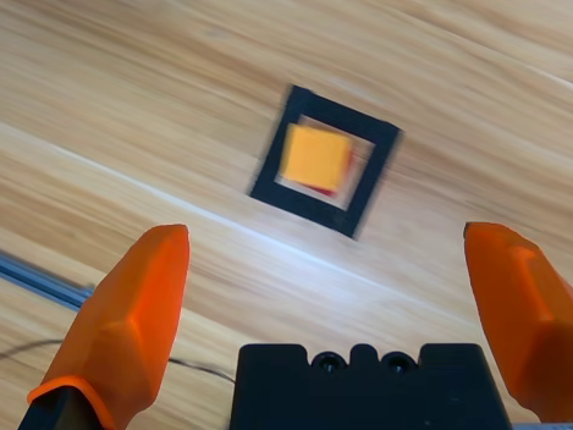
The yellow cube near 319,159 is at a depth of 329 mm.
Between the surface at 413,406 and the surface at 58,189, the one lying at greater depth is the surface at 58,189.
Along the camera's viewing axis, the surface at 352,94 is 399 mm out.
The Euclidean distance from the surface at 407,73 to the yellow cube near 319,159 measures 127 mm.
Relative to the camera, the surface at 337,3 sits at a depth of 391 mm.
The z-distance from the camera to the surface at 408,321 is 417 mm.
